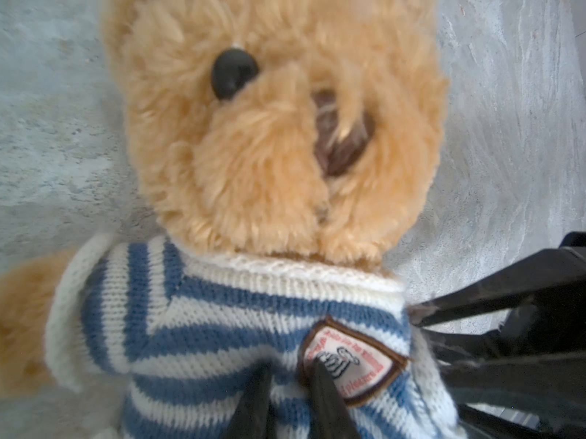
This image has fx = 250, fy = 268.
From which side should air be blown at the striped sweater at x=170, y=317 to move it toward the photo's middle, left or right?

left

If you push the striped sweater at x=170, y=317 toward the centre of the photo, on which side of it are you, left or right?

left

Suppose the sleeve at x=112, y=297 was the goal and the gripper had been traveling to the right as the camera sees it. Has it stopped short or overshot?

overshot

